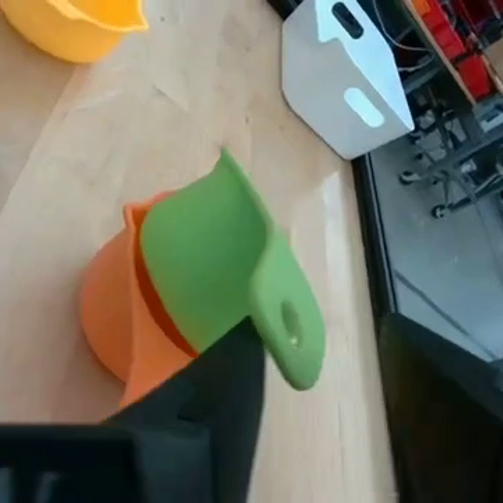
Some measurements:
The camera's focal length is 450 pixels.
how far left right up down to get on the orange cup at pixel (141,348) 5.5 cm left, then 2.4 cm down
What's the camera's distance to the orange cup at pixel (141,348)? 14.6 cm
